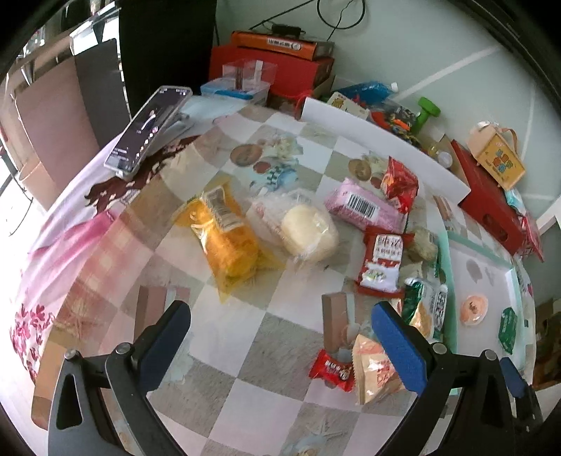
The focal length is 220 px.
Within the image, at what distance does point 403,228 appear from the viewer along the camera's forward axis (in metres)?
0.234

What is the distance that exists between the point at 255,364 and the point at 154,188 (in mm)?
195

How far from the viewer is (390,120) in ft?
1.549

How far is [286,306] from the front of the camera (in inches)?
7.52

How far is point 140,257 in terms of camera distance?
0.176m

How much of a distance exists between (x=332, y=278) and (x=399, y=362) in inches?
5.59

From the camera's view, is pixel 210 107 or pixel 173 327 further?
pixel 210 107

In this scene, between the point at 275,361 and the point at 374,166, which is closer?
the point at 275,361

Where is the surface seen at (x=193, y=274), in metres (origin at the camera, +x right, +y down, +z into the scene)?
(-0.081, 0.031, 0.190)

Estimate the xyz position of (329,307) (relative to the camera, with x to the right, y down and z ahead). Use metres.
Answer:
(0.048, 0.063, 0.197)

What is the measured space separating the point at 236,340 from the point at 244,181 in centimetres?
18.0

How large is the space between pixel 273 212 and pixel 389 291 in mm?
130

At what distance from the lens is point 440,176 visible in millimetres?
344

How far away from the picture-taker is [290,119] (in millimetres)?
343

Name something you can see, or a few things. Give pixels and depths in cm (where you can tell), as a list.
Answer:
- checked tablecloth (267, 351): 16.8 cm
- red-and-white packet (383, 260): 19.9 cm
- pink packet (365, 206): 22.6 cm
- clear-wrapped pale bun (308, 228)
- yellow snack bag (224, 235): 16.5 cm

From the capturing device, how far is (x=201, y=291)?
18.5cm

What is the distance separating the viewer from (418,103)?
439 mm

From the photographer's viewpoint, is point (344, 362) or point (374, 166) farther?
point (374, 166)
